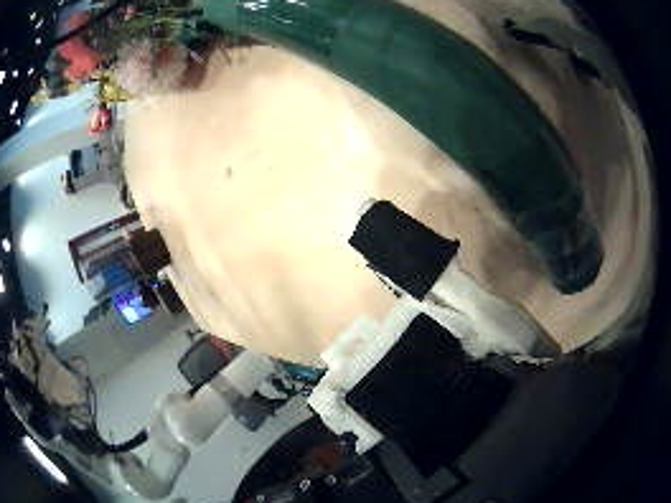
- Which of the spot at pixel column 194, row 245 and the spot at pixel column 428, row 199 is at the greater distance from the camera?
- the spot at pixel column 194, row 245
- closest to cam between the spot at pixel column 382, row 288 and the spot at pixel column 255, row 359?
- the spot at pixel column 382, row 288
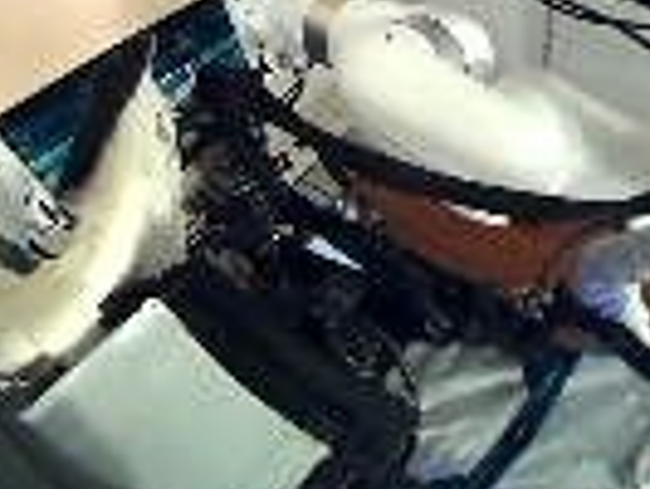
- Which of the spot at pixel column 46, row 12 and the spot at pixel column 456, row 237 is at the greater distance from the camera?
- the spot at pixel column 456, row 237
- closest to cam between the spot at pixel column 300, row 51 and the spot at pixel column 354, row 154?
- the spot at pixel column 354, row 154
